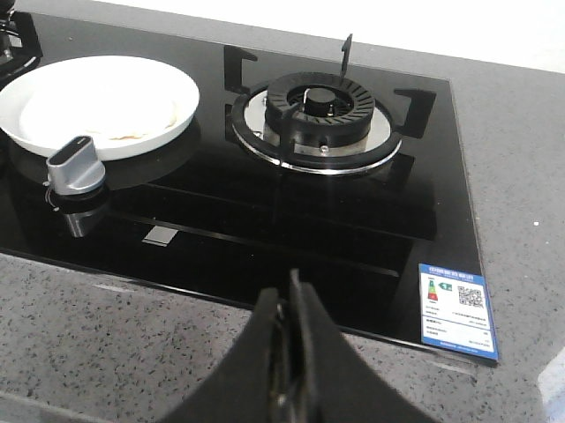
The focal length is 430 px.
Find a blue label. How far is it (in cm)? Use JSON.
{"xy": [458, 311], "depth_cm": 28.9}
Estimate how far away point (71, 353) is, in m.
0.25
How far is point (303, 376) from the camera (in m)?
0.08
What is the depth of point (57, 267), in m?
0.30
